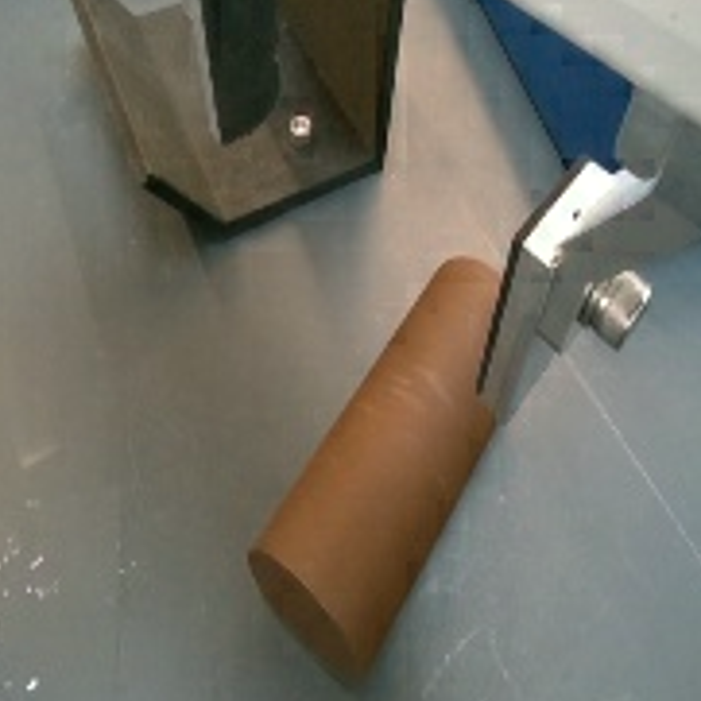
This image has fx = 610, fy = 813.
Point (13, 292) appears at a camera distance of 22.8 centimetres.
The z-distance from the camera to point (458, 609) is 18.9 centimetres.
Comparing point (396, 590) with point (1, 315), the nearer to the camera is point (396, 590).
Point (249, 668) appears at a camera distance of 17.6 centimetres.
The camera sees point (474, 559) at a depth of 19.7 centimetres.
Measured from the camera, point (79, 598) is 18.0 centimetres away.
